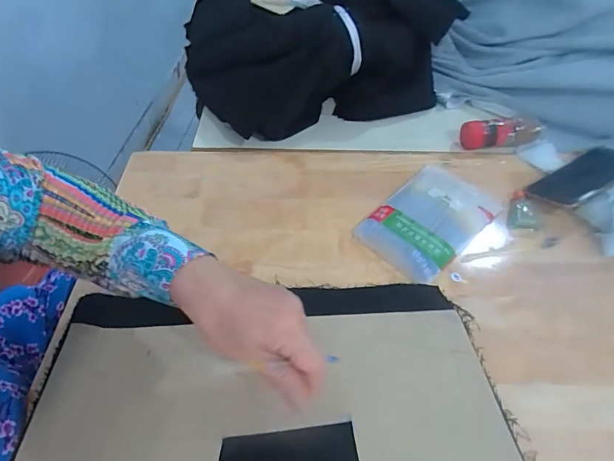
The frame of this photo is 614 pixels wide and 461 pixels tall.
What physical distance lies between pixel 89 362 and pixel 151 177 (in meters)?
0.285

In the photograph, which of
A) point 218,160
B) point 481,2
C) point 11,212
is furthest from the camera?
point 481,2

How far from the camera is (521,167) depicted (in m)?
0.601

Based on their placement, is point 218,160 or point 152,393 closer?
point 152,393

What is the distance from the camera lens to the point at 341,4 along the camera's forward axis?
0.617 m

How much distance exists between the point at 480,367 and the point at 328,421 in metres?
0.151

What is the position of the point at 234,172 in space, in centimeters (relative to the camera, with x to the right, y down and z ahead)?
(-10.7, -8.6, 59.8)

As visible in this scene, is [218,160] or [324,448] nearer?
[324,448]

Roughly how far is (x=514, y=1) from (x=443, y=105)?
20.5cm

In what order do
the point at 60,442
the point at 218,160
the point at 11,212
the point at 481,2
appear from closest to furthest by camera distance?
the point at 11,212, the point at 60,442, the point at 218,160, the point at 481,2

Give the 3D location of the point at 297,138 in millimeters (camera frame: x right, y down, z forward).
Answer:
(-16, -145, 644)

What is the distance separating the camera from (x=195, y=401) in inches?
14.28

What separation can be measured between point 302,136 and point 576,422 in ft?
1.605

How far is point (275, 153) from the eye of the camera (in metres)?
0.621

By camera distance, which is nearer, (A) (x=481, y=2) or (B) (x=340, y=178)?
(B) (x=340, y=178)

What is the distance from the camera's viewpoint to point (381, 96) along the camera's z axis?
0.671m

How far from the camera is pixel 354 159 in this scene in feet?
2.022

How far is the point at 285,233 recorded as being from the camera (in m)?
0.520

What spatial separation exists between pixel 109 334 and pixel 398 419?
0.286 meters

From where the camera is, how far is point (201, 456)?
33.7 centimetres

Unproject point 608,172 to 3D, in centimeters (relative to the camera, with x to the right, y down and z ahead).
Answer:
(38.8, -7.5, 54.3)

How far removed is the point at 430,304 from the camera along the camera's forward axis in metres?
0.436

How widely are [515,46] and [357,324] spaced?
0.549 m
